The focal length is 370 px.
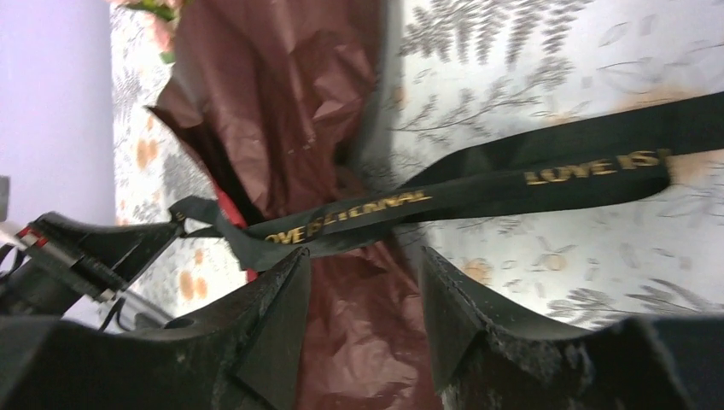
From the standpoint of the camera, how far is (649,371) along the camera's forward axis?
3.3 centimetres

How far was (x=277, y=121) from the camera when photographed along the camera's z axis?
249mm

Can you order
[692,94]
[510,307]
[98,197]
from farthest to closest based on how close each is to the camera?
[98,197], [692,94], [510,307]

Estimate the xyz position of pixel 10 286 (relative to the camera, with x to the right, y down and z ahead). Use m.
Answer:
(-0.312, 0.068, 0.321)

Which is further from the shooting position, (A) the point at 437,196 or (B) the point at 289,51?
(B) the point at 289,51

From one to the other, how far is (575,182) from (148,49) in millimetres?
577

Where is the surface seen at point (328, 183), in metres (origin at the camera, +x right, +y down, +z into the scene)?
(-0.024, -0.017, 0.238)

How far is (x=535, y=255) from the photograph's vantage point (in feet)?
0.695

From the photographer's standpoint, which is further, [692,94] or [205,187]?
[205,187]

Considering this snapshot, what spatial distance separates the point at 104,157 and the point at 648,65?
0.817 metres

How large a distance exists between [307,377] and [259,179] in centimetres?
14.4

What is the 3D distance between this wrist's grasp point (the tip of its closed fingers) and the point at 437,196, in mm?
58

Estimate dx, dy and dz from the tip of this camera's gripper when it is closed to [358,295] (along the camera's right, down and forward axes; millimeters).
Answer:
(-4, 39, 95)

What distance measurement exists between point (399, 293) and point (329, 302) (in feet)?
0.166

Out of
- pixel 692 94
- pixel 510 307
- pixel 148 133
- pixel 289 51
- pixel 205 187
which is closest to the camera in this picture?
pixel 510 307

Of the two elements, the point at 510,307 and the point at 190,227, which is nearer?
the point at 510,307

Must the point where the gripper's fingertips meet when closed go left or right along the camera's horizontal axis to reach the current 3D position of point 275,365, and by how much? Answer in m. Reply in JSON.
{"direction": "left", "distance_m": 0.022}

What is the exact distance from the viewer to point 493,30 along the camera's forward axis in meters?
0.219

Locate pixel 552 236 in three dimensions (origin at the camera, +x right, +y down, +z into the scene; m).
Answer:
(0.105, 0.015, 0.205)

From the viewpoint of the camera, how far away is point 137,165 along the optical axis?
56.5cm

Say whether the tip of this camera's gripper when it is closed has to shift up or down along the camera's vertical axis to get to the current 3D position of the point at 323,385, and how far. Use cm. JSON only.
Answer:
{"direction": "down", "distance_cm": 10.5}

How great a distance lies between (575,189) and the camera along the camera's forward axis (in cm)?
16.6

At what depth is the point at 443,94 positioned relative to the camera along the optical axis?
0.792 ft

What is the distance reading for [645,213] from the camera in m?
0.179

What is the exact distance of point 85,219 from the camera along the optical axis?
0.682 meters

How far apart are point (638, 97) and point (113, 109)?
0.717m

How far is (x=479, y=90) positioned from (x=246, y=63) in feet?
0.487
